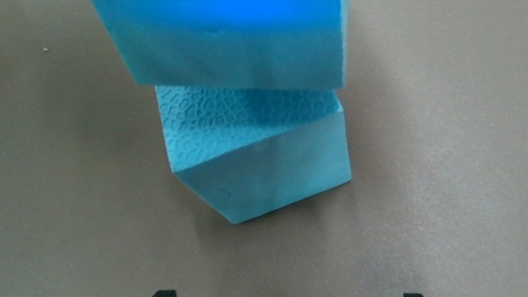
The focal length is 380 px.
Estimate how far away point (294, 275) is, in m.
0.169
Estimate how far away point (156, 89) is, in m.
0.141
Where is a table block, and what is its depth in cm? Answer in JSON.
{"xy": [262, 154], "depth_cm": 13.5}
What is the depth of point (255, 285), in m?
0.169
